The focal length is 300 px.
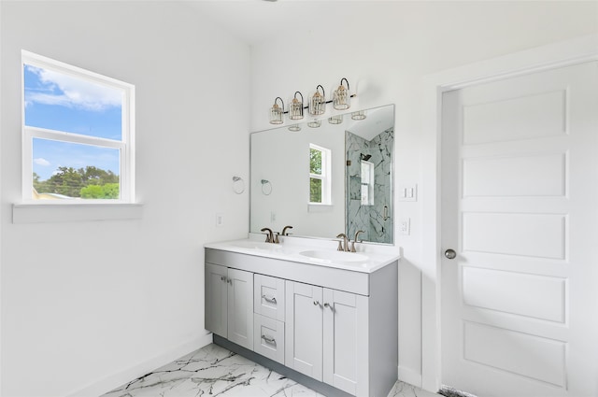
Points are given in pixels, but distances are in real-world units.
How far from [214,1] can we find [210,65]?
0.49 meters

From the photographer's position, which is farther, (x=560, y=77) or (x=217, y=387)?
(x=217, y=387)

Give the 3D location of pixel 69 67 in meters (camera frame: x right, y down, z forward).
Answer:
(-1.42, -0.81, 1.85)

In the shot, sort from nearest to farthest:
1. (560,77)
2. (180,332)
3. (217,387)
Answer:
(560,77), (217,387), (180,332)

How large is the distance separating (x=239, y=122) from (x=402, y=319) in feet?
7.31

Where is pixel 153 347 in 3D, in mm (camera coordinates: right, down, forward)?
(-1091, 1116, 2254)

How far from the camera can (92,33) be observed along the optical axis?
193cm

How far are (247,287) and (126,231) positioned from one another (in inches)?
37.6

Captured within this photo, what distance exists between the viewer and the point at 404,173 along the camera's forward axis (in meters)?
2.13

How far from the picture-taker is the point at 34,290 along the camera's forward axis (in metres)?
1.69

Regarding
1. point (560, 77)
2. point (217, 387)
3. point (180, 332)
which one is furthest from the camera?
point (180, 332)

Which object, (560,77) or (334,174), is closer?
(560,77)

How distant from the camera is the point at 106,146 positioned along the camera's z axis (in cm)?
205

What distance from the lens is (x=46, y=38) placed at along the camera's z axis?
1733mm

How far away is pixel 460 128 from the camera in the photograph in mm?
2008

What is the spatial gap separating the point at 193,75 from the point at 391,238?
2.09 meters

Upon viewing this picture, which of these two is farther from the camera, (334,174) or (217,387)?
(334,174)

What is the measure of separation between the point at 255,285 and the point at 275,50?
2.15 metres

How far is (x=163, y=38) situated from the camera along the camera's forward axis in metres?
2.32

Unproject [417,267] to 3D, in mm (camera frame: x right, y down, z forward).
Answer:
(812, 475, 2061)

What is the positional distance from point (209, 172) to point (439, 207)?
1881 millimetres

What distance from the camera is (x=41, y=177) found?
1786mm

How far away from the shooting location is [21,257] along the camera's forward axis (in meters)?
1.65
